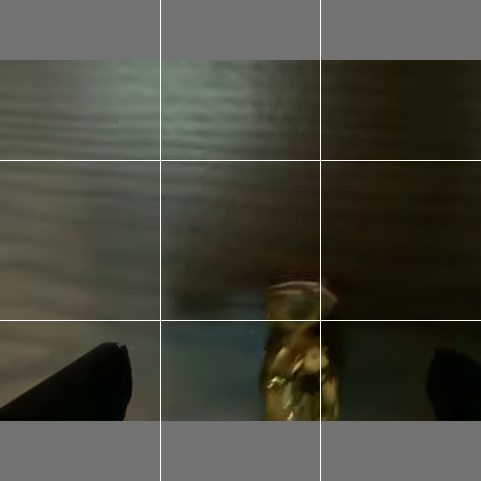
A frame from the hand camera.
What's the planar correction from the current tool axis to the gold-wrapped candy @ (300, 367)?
right 0.004 m, down 0.013 m
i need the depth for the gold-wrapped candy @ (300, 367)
0.111 m
